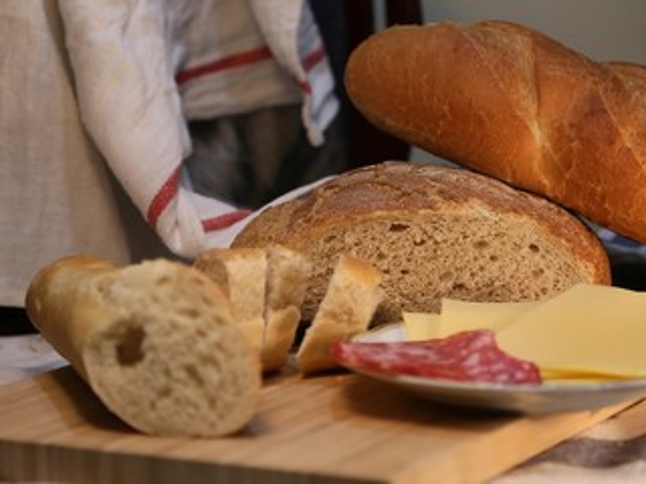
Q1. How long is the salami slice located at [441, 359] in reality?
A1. I'd guess 8.8 centimeters.

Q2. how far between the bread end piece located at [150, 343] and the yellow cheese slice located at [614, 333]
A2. Around 21.4 centimeters.

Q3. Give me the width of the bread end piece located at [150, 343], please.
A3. My estimate is 6.8 centimeters.

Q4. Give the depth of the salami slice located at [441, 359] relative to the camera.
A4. Looks like 94.4 centimeters.

